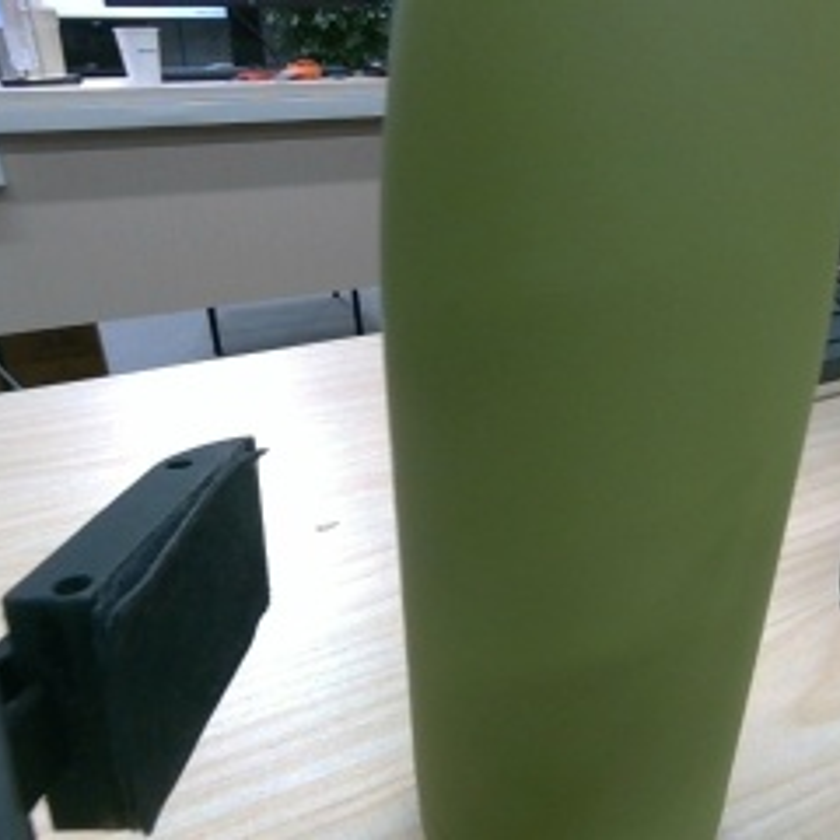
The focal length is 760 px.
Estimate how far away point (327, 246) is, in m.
1.58
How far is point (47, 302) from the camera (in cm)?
143.1
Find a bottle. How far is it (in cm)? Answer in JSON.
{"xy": [614, 421], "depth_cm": 9.9}
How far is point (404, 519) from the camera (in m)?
0.13
